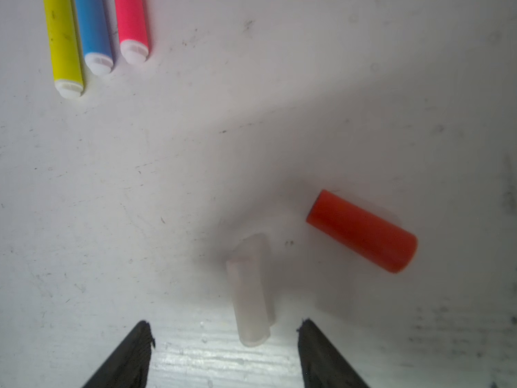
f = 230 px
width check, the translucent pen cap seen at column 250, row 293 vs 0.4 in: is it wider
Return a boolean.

True

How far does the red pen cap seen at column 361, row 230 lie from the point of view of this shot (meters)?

0.091 m

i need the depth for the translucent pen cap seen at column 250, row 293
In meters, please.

0.119 m

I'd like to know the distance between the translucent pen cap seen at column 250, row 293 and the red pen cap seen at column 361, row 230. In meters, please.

0.059 m

